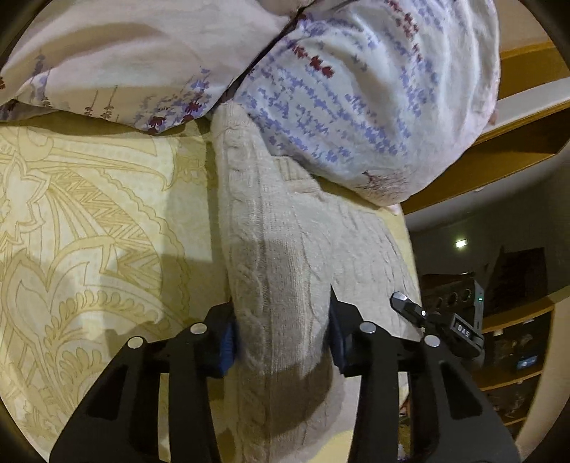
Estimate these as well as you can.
When point x=252, y=291 and point x=328, y=48 are compared by distance to the camera, the closer is point x=252, y=291.
In the real scene, point x=328, y=48 and point x=471, y=195 are separated by 1832 millimetres, point to point.
Between point x=244, y=50 and point x=471, y=195, the object deeper in the scene is point x=471, y=195.
The camera's distance to point x=349, y=192 comes out to 320 millimetres.
The camera sees point x=372, y=158 at a depth of 206 millimetres.
The distance between the lens and point x=332, y=195 is 279 millimetres.
